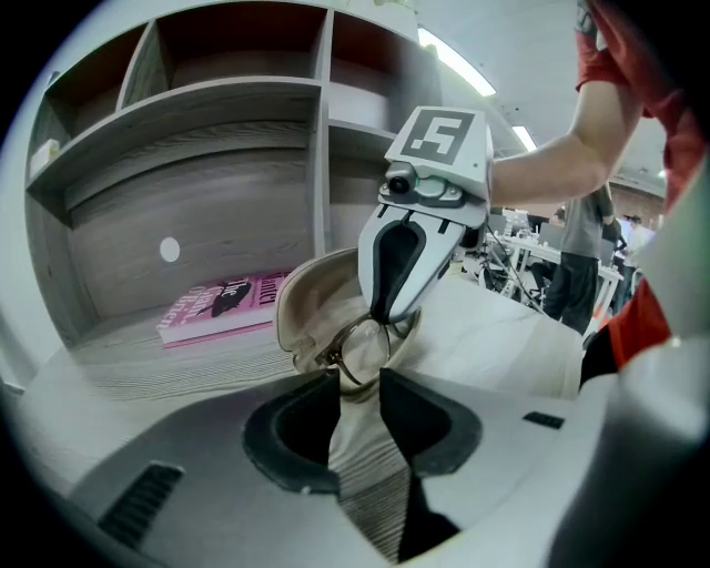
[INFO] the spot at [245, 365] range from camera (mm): 148
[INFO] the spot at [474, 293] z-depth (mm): 295
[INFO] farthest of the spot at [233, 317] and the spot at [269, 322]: spot at [269, 322]
